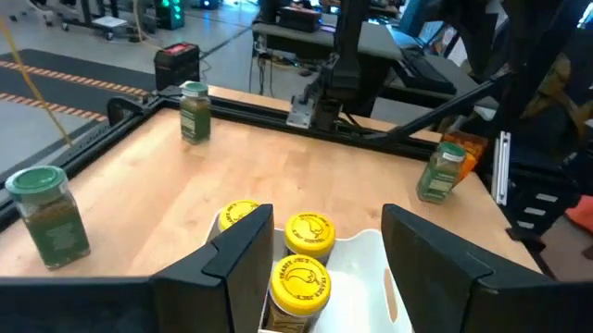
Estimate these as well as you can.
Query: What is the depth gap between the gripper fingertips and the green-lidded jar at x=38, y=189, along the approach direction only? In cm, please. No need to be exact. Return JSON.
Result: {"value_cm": 16}
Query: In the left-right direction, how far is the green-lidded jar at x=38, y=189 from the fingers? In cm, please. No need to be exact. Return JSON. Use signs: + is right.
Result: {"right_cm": -25}
